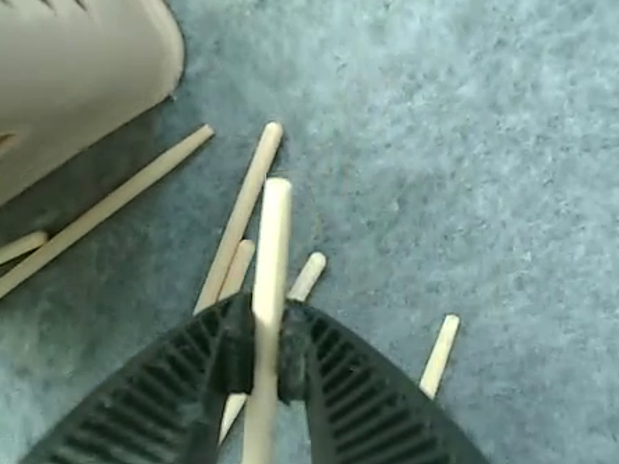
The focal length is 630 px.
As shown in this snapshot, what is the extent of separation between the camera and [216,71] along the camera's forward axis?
194 mm

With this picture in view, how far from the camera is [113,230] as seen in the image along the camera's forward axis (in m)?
0.216

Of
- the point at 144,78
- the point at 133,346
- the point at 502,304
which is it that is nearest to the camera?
the point at 144,78

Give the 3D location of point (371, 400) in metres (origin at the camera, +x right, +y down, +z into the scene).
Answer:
(0.010, 0.026, 0.099)

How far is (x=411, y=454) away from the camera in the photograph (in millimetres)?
89

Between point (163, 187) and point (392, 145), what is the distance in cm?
7.7

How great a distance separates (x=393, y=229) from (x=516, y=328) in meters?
0.049

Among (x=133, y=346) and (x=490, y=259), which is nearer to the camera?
(x=490, y=259)

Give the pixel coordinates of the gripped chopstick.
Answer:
(271, 257)

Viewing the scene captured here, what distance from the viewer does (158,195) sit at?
0.209m

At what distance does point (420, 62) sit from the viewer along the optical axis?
18.1 cm

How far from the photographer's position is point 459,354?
206mm

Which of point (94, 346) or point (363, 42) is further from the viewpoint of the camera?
point (94, 346)

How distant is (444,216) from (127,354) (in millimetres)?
122

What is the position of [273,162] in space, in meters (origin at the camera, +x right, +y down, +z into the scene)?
(-0.011, -0.022, 0.198)

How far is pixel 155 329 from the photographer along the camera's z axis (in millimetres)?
223

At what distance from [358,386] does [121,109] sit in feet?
0.398

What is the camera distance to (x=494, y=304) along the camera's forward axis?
0.653ft
